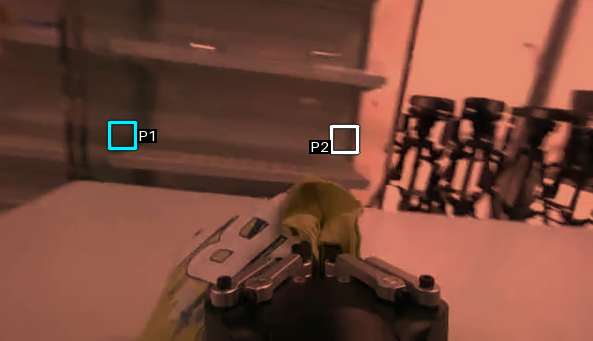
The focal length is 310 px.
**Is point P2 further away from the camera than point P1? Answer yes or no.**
Yes

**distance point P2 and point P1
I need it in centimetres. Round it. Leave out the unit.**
92

